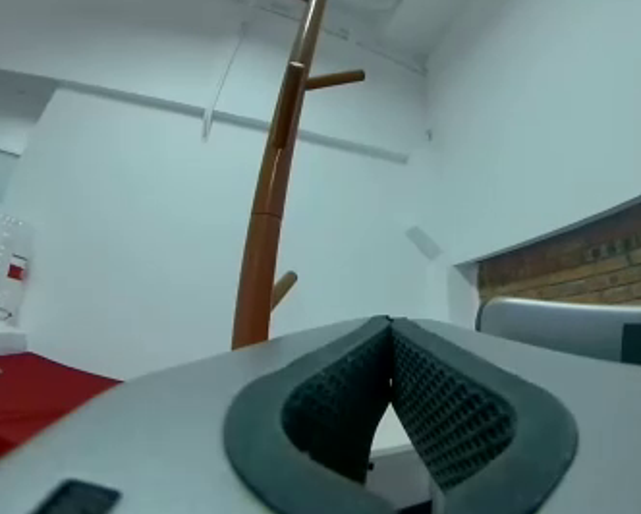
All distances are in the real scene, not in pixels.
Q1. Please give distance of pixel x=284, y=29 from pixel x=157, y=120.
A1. The distance is about 1.08 m.

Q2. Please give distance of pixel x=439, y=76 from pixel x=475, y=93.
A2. The distance is about 0.53 m.

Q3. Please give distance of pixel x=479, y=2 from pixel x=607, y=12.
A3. The distance is about 1.00 m.

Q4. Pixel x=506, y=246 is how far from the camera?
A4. It's about 1.14 m away.

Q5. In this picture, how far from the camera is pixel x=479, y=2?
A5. Close to 1.19 m.

